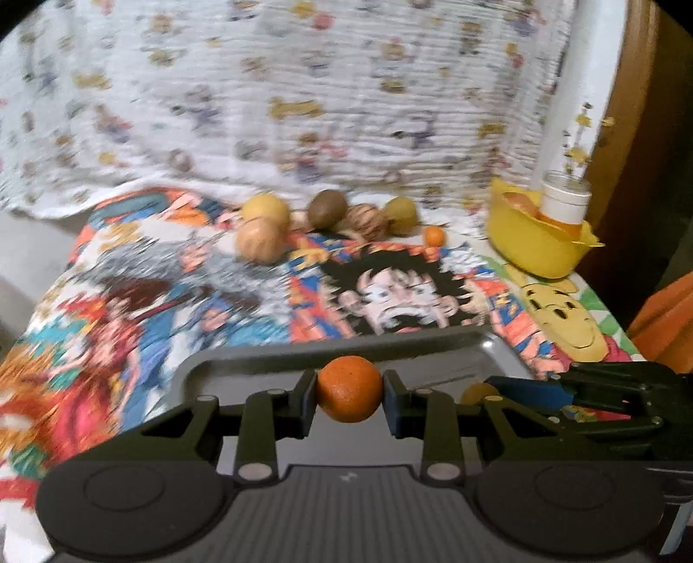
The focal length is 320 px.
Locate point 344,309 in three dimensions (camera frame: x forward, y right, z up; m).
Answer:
(0.311, -0.005, -0.008)

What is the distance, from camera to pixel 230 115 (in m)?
0.346

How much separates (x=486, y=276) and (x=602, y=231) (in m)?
0.308

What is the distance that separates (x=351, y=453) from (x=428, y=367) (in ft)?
0.359

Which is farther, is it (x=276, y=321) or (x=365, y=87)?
(x=365, y=87)

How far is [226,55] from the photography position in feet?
0.949

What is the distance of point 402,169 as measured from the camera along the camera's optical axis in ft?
1.484

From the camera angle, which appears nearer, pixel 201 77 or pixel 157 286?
pixel 157 286

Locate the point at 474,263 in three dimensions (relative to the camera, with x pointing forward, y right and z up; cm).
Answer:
(40.9, 16.7, 4.9)

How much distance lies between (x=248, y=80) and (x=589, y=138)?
54.6 cm

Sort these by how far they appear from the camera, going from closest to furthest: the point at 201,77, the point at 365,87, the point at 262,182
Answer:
the point at 201,77
the point at 365,87
the point at 262,182

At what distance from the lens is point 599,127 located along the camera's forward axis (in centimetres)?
37.6

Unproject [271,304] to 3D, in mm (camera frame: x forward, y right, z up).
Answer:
(294, -73, -3)

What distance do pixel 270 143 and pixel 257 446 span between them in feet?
1.333

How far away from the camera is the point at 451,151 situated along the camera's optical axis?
0.442 metres

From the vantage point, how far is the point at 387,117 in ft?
1.286

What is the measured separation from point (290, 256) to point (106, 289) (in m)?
0.201

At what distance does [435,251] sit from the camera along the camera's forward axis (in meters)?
0.433

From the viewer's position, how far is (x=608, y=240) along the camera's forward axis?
45.0 cm

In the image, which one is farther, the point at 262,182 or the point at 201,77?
the point at 262,182

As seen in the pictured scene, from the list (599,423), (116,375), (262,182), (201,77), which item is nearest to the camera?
(599,423)

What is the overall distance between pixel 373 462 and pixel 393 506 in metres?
0.162

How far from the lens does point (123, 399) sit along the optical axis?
0.179 meters
